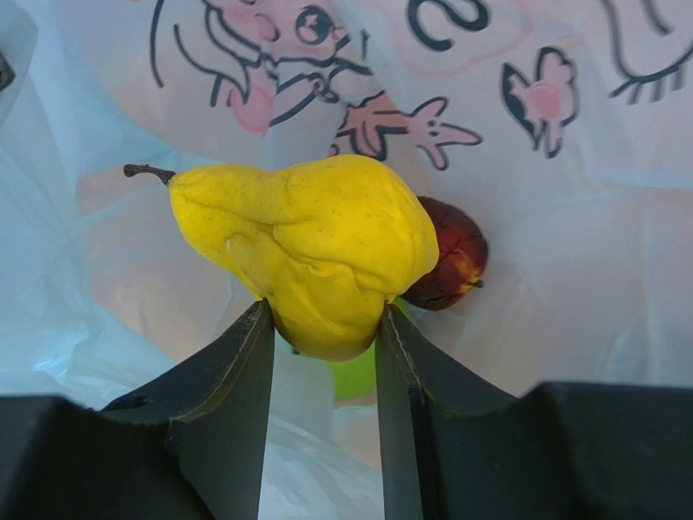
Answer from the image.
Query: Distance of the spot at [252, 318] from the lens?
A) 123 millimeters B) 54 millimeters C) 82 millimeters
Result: A
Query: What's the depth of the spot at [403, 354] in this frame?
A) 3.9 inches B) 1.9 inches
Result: A
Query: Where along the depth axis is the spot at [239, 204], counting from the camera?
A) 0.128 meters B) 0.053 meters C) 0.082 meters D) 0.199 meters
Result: A
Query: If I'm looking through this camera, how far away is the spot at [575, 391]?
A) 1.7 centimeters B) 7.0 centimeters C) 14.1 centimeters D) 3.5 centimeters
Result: D
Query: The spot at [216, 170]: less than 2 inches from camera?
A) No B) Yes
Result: A
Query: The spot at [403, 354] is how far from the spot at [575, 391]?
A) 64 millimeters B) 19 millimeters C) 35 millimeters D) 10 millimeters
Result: A
